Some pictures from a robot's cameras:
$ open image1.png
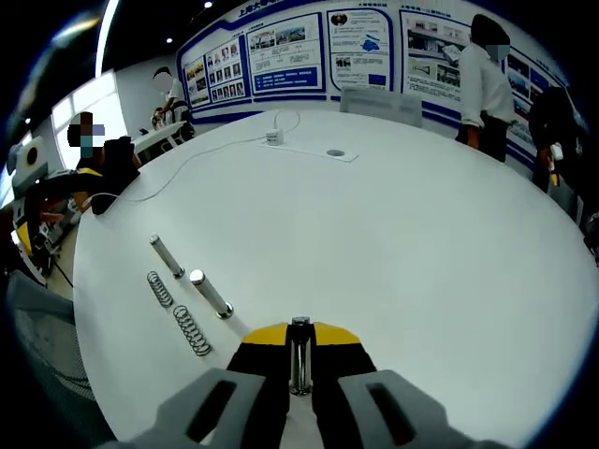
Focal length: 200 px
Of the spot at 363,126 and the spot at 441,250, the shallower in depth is the spot at 441,250.
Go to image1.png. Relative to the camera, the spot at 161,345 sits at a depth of 13 centimeters.
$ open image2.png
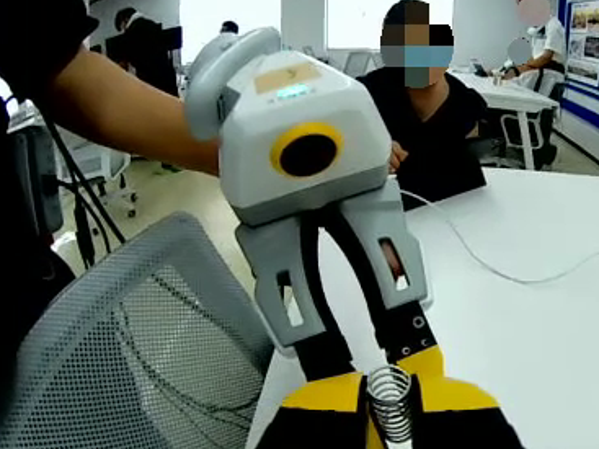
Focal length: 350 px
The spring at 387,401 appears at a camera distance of 11 centimeters.
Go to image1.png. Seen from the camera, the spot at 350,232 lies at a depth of 23 centimeters.
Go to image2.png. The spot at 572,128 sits 306 centimeters from the camera.
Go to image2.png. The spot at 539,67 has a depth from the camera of 192 centimeters.
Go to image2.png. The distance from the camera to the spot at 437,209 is 55 centimeters.
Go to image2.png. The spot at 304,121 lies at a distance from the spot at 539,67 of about 276 centimeters.
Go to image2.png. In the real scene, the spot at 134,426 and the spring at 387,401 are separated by 23 centimeters, point to point.
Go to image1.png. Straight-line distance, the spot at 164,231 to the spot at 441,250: 39 centimeters.
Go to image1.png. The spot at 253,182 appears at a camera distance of 33 centimeters.
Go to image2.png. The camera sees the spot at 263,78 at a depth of 13 centimeters.
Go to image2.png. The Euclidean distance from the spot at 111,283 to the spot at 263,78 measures 21 centimeters.
